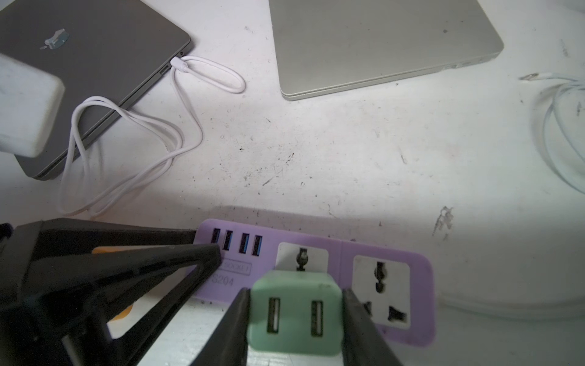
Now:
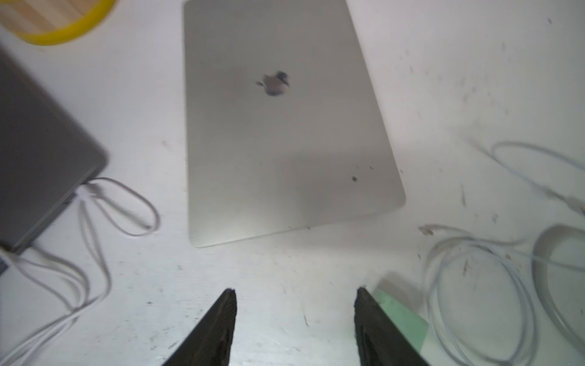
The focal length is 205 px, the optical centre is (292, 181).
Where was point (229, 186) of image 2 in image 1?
[315, 48]
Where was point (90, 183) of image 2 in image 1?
[182, 59]
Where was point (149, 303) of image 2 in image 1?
[241, 149]
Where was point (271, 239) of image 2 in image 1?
[358, 94]
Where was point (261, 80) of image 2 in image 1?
out of view
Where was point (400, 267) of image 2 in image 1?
[502, 111]
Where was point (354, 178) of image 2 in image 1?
[444, 31]
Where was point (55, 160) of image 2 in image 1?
[152, 40]
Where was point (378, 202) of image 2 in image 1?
[473, 49]
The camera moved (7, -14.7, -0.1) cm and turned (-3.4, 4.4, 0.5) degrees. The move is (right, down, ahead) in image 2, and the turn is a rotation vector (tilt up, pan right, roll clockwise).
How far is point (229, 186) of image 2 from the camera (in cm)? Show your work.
Same point in image 1: (315, 48)
Lens distortion: small, but non-square pixels can throw off triangulation
Depth by eye ≈ 21.0 cm
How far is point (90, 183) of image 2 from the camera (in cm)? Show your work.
Same point in image 1: (182, 59)
Lens distortion: small, but non-square pixels can throw off triangulation
Depth by eye ≈ 22.2 cm
